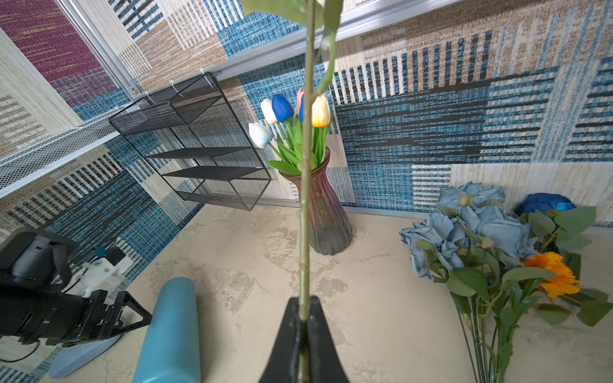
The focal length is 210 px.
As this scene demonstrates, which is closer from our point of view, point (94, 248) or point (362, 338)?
point (362, 338)

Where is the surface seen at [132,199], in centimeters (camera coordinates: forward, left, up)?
(71.2, 56.2, -2.9)

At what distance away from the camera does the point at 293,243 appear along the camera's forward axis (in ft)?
1.81

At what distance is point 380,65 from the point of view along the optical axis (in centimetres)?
37.3

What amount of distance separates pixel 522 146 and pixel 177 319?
661 millimetres

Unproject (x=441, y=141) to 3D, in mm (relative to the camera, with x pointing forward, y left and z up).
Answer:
(408, -262, 85)

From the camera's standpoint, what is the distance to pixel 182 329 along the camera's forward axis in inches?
15.00

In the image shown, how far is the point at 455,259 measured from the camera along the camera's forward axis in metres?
0.32

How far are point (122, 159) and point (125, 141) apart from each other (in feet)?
0.18

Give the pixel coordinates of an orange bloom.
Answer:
(561, 281)

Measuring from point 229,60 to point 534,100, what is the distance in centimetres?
51.3

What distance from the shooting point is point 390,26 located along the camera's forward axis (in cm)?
33.4

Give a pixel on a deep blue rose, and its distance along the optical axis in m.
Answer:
[543, 202], 0.361 m

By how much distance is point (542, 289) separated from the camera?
31.3 centimetres

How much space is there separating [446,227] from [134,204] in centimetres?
87.1

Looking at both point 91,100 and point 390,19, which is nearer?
point 390,19

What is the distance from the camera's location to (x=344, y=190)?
584mm

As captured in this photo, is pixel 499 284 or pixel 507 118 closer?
pixel 499 284

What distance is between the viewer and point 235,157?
699mm
